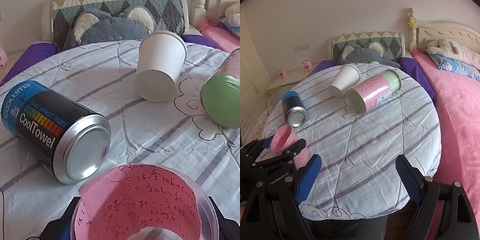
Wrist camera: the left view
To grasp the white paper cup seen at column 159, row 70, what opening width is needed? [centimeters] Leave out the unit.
5.7
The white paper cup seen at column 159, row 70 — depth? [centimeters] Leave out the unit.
23.4
